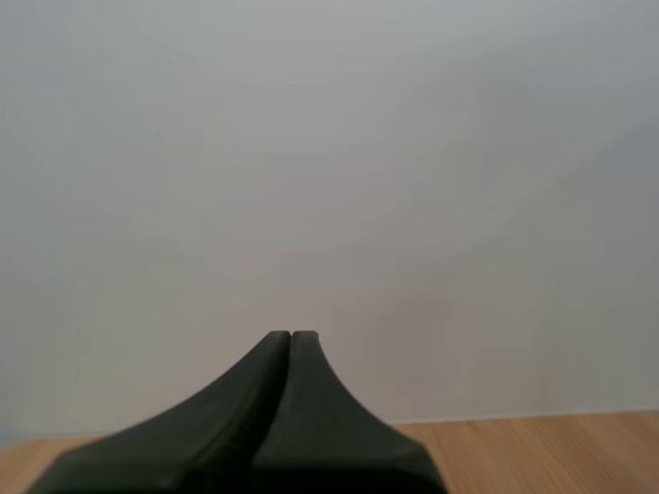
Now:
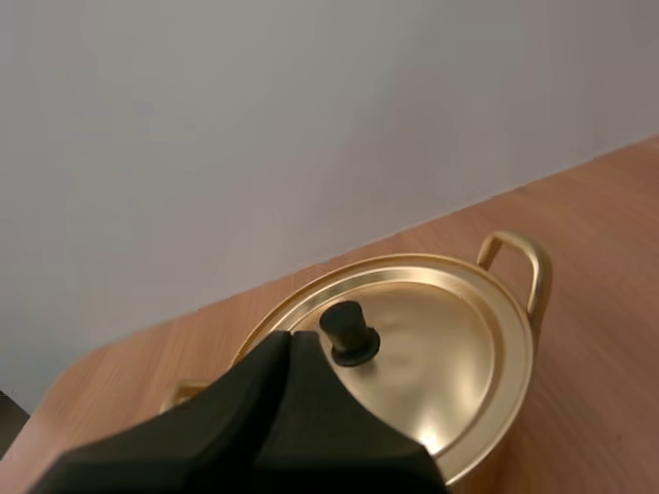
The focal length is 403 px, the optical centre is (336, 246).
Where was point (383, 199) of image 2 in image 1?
[355, 391]
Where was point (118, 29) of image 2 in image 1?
[199, 200]
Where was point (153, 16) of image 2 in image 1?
[231, 202]
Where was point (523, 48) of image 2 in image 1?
[503, 317]
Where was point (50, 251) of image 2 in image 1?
[41, 338]
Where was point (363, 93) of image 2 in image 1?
[370, 308]
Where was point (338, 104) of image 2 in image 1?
[347, 309]
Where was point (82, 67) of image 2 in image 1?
[156, 215]
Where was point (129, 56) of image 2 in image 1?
[197, 220]
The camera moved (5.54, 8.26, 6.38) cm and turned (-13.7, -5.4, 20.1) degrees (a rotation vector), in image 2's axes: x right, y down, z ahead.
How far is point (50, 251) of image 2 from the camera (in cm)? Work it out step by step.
Match in image 1: (41, 338)
Lens distortion: small
With the camera's turn undone = (41, 338) rotated by (13.7, 5.4, -20.1) degrees = (135, 319)
Parallax in x = 135 - 50 = 85 px
Pixels from centre = 135 - 336 = -201 px
Depth = (focal length × move right - pixels from centre × move ahead) / parallax = (403 × 5.54 - (-201) × 6.38) / 85 = (2232.62 - (-1282.38)) / 85 = 3515 / 85 = 41.4 cm
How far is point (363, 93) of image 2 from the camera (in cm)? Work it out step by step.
Match in image 1: (370, 308)
Lens distortion: small
With the camera's turn undone = (370, 308) rotated by (13.7, 5.4, -20.1) degrees = (410, 191)
Parallax in y = 191 - 93 = 98 px
Pixels from centre = 191 - 246 = -55 px
Depth = (focal length × move down - pixels from centre × move ahead) / parallax = (403 × 8.26 - (-55) × 6.38) / 98 = (3328.78 - (-350.9)) / 98 = 3679.68 / 98 = 37.5 cm
